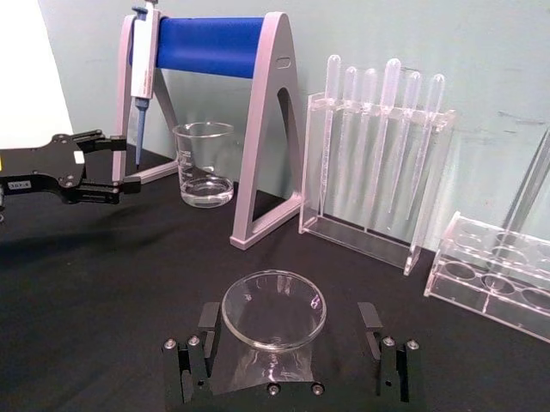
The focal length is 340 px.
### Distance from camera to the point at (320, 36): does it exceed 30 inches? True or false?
False.

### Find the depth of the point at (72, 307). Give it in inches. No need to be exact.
13

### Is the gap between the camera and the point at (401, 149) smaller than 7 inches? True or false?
False.

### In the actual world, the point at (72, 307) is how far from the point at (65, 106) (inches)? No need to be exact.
33

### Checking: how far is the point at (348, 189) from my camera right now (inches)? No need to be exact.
19

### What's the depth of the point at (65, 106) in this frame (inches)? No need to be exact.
38

